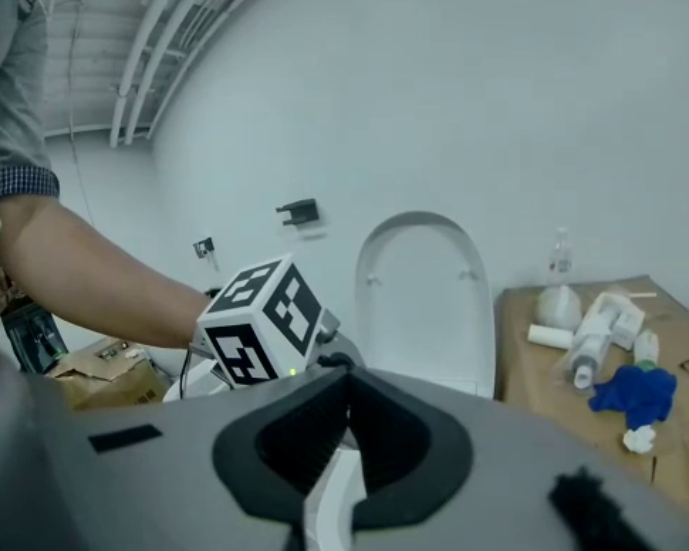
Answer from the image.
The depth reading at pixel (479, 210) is 609 millimeters.
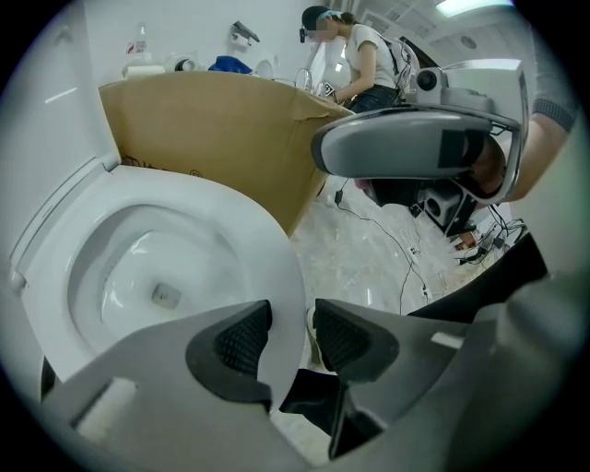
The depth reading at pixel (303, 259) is 785 millimeters.
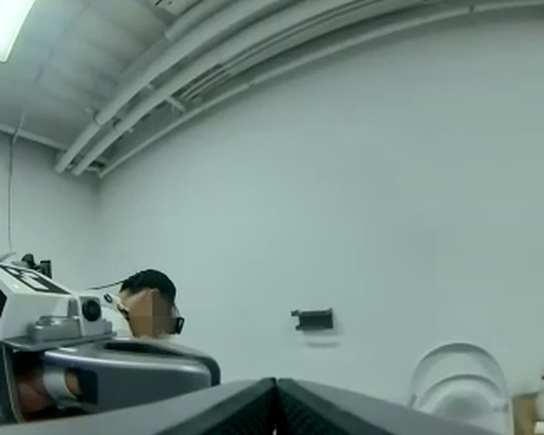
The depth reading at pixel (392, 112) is 1133 millimeters.
